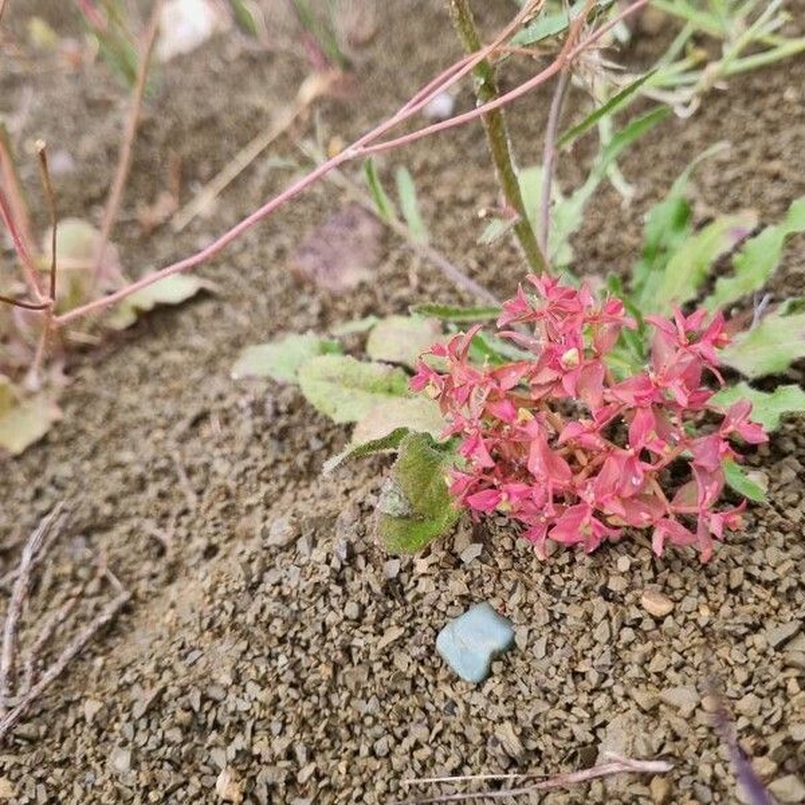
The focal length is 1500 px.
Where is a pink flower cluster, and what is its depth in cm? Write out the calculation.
Pixel: (589, 424)
Edges: (417, 370), (764, 440)
Size in the image = √((764 − 417)² + (440 − 370)²) = 354 px
True size ≈ 7.4 cm
Distance from the camera = focal length × true size ÷ size in the image = 1500 × 7.4 ÷ 354 = 31.4 cm
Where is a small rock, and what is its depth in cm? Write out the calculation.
Pixel: (475, 641)
Edges: (451, 667), (499, 615)
Size in the image = √((499 − 451)² + (667 − 615)²) = 71 px
True size ≈ 1.5 cm
Distance from the camera = focal length × true size ÷ size in the image = 1500 × 1.5 ÷ 71 = 31.7 cm
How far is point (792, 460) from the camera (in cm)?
33.3
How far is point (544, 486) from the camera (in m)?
0.305
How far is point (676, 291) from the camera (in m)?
0.376
